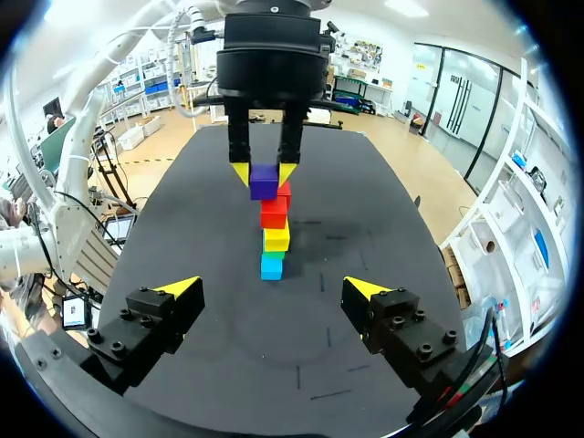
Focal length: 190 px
Out of point column 149, row 161 and point column 328, row 115, which one is the farther away?
point column 328, row 115
Depth order question: does point column 409, row 262 come after point column 216, row 183 going away from the camera?
no
Okay, how far behind point column 229, row 102 does point column 351, row 160 sit in m?
around 0.401 m
Estimate the camera's range to point column 319, row 341. [m]
around 0.220 m
How far is point column 319, row 341 to point column 216, row 183 in m?
around 0.387 m
